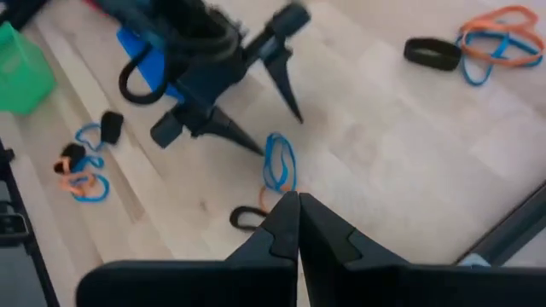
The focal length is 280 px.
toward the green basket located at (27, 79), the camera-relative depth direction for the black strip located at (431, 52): farther
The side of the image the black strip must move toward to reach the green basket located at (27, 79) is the left.
